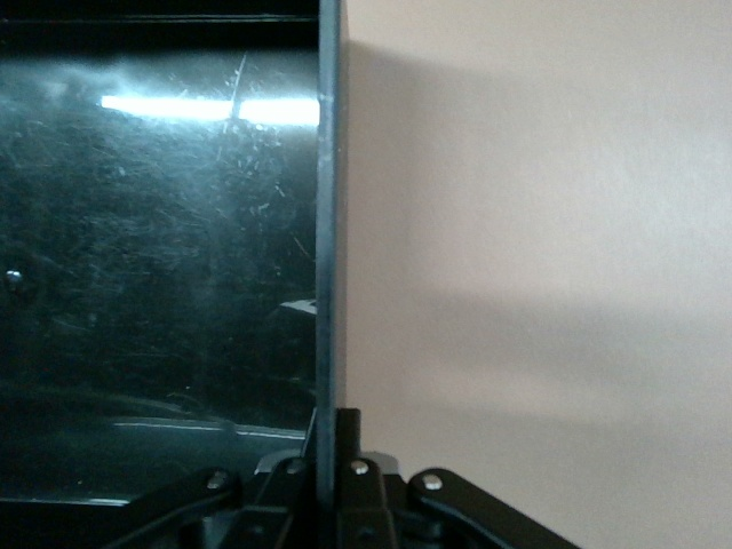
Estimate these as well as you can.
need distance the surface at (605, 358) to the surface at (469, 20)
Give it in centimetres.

roughly 16.2 centimetres

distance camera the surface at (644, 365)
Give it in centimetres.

The camera is 20.4 centimetres from the surface at (644, 365).

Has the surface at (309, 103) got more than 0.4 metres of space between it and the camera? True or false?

False.

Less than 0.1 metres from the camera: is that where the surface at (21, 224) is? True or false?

False.

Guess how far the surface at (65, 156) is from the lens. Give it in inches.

That's 7.7 inches.

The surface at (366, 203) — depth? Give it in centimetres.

Close to 19.7 centimetres.

